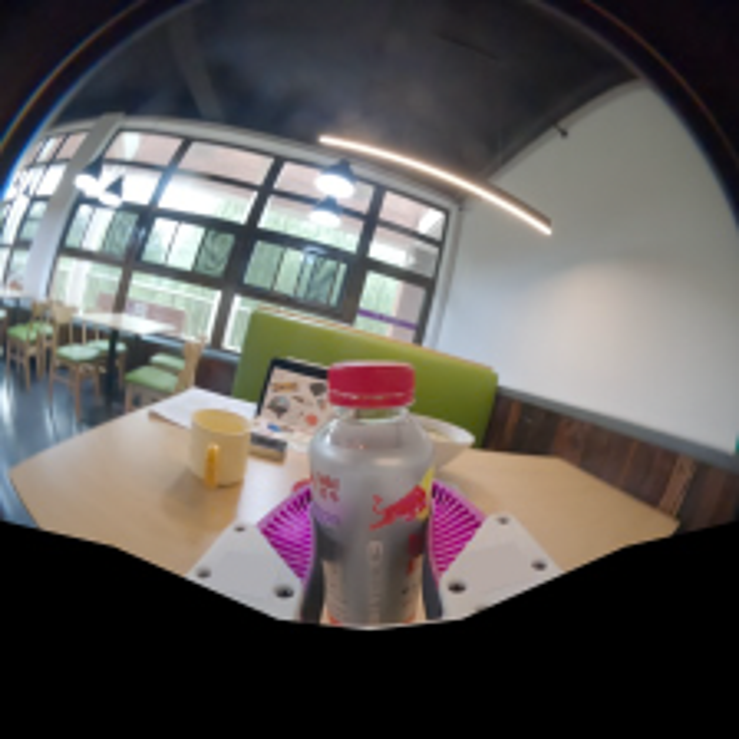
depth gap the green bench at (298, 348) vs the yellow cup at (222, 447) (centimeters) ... 94.2
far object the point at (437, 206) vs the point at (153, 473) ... point at (437, 206)
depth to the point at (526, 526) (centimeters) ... 38.1
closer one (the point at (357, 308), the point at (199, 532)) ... point at (199, 532)
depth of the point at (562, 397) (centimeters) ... 110.6
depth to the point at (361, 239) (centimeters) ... 299.6
